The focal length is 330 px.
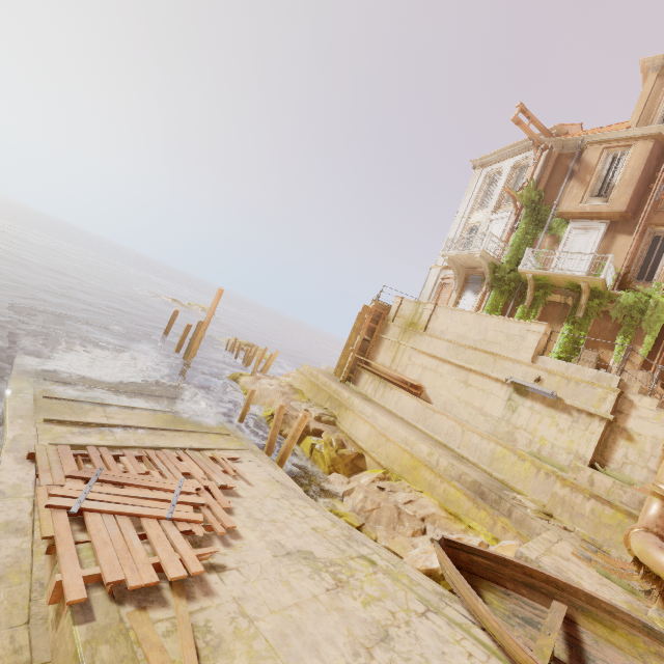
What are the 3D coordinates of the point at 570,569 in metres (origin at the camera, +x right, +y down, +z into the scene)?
(4.66, 4.64, 6.50)

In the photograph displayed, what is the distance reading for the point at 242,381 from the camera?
66.6ft

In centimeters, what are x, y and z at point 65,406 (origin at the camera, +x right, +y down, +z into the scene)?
(-824, 230, 1028)

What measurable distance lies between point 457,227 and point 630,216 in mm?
9882

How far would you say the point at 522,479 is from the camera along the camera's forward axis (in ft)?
35.1

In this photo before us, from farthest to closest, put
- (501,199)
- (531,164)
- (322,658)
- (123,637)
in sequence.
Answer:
1. (501,199)
2. (531,164)
3. (322,658)
4. (123,637)

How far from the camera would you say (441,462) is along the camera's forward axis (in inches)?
440

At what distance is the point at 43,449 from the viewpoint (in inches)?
292

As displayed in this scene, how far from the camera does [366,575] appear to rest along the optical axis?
6.39 metres

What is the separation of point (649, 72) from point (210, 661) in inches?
1089

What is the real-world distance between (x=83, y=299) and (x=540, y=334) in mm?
36495

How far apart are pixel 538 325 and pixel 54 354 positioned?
65.8 ft

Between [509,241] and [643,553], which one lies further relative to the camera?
[509,241]

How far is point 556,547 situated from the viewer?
290 inches

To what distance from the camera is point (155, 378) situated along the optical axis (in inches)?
706

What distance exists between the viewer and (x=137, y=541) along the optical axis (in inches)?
206

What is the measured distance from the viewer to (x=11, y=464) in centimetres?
686

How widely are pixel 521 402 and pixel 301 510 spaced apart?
8376 millimetres

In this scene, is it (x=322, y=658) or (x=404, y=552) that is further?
(x=404, y=552)

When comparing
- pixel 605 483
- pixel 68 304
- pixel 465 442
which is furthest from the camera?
pixel 68 304

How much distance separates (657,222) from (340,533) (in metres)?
19.1

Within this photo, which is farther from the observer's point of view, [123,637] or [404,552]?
[404,552]

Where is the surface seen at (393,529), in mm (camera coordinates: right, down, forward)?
(1774, 5679, 9539)
